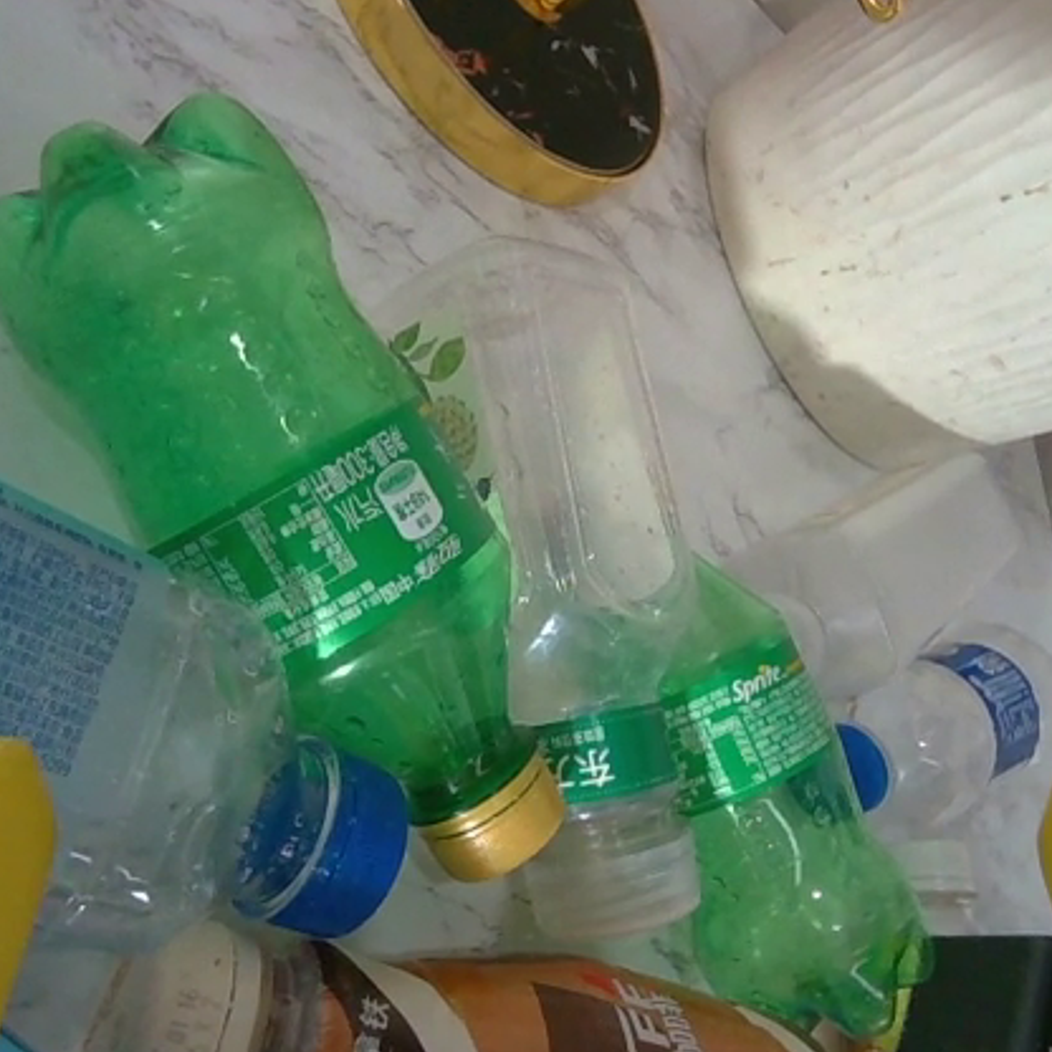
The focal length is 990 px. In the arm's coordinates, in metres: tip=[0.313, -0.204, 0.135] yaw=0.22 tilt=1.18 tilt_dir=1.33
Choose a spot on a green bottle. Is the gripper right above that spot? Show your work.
Green bottle: pixel (274, 484)
Going straight down, the gripper lands at: (175, 847)
Offset right in the picture ≈ 0.007 m
Offset up in the picture ≈ 0.060 m
Picture right, in the arm's axes = (cos(yaw), sin(yaw)) = (cos(0.22), sin(0.22)) = (0.976, 0.218)
Picture up, in the arm's axes = (-sin(yaw), cos(yaw)) = (-0.218, 0.976)
Move = offset right × picture right + offset up × picture up = 0.007 × (0.976, 0.218) + 0.060 × (-0.218, 0.976) = (-0.006, 0.060) m
New position = tip + move = (0.313, -0.204) + (-0.006, 0.060) = (0.307, -0.144) m
Distance to move = √((-0.006)² + 0.060²) = 0.060 m
Lined up (within 0.02 m)? 0.060 ≥ 0.02, so no
